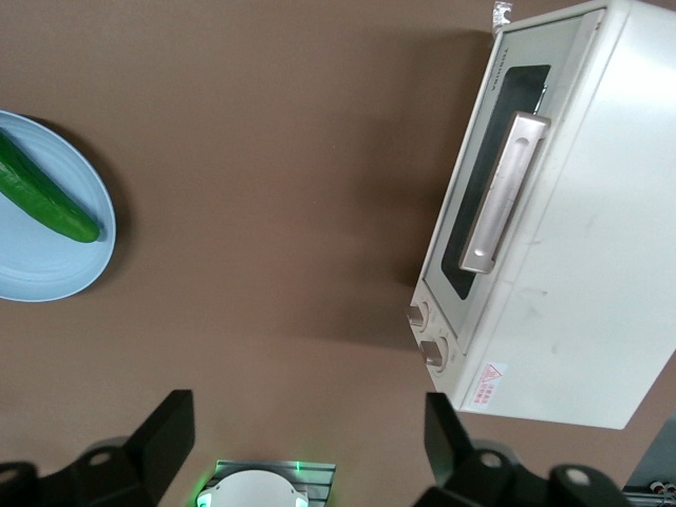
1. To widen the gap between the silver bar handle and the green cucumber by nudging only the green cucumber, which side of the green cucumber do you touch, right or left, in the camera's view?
right
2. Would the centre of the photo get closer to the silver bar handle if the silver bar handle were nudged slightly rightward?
no
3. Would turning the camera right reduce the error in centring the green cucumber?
no
